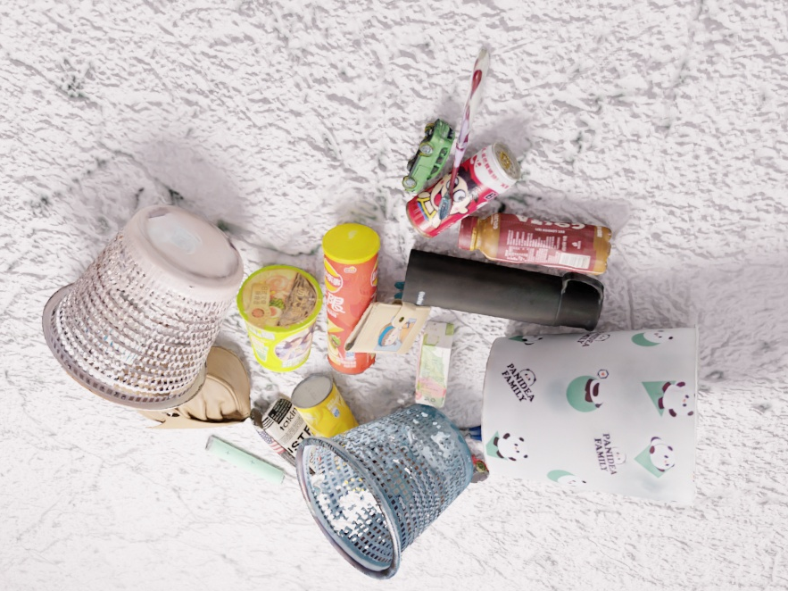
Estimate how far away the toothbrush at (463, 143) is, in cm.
87.6
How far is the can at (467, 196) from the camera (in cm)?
93.4
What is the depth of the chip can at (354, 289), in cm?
107.6
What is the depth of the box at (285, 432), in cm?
133.2
